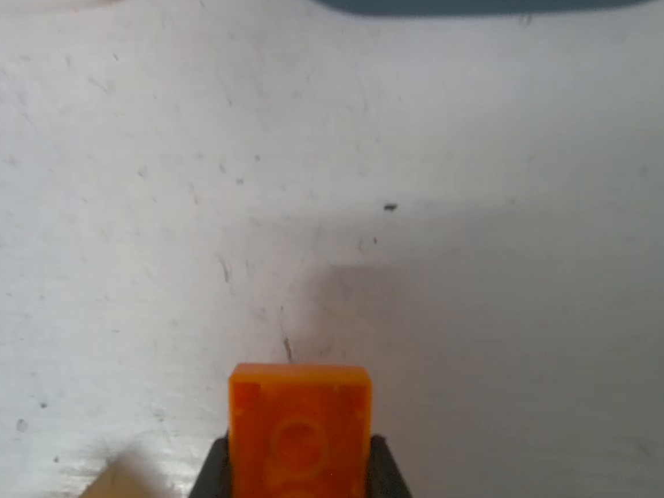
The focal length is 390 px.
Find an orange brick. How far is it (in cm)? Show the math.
Position in the image: (282, 462)
Edge pixels: (232, 474), (365, 477)
Span in the image = √((365 - 232)² + (477 - 474)²) = 133 px
Real span ≈ 2.7 cm
Distance = focal length × real span / span in the image = 390 × 2.7 / 133 = 7.9 cm
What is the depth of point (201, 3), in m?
0.130
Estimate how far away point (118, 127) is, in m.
0.129
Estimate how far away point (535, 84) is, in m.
0.121
